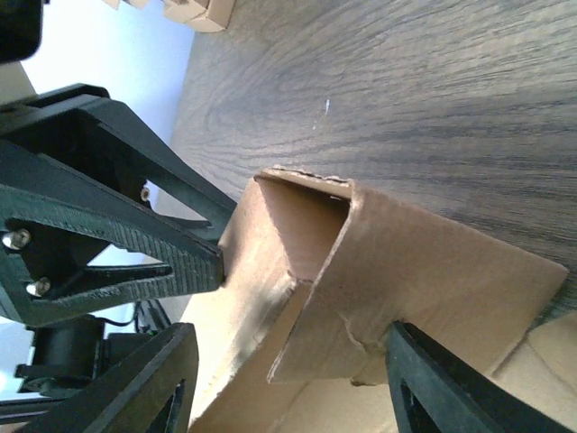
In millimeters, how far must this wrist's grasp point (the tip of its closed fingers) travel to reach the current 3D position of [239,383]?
23

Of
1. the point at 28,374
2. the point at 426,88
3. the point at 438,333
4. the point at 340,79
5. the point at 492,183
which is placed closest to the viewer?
the point at 438,333

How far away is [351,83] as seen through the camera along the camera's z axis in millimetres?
229

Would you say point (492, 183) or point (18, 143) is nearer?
point (18, 143)

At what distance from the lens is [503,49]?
0.14 meters

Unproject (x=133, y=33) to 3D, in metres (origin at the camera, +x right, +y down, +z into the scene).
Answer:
(-0.293, -0.350, 0.667)

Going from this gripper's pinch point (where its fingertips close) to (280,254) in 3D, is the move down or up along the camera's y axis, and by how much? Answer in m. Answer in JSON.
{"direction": "up", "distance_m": 0.025}

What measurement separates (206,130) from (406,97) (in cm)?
35.0

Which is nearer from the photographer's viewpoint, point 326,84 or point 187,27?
point 326,84

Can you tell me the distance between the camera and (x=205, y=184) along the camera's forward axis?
0.435 feet

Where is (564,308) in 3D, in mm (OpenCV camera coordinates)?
(90, 29, 112)

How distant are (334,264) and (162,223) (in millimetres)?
59

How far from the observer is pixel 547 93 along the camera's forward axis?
0.13 metres

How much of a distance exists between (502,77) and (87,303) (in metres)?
0.18

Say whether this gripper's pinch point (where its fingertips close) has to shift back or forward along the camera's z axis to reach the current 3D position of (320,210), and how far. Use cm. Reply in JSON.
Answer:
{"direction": "forward", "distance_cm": 1.8}

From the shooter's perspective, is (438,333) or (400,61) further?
(400,61)

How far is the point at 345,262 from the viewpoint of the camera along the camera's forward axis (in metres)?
0.08

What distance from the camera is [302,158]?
0.26m

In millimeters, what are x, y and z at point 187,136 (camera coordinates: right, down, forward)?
(-163, -130, 574)

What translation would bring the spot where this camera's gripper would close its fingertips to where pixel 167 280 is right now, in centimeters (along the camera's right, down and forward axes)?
(-4.1, -1.3, 1.9)

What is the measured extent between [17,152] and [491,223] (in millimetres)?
166

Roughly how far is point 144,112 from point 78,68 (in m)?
0.13

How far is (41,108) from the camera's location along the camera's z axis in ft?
0.45

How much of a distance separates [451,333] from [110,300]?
0.11 m

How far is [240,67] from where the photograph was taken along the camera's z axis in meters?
0.42

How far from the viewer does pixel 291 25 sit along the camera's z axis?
0.32 meters

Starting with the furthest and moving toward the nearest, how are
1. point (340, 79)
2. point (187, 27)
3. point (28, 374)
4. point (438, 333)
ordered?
point (187, 27) → point (28, 374) → point (340, 79) → point (438, 333)
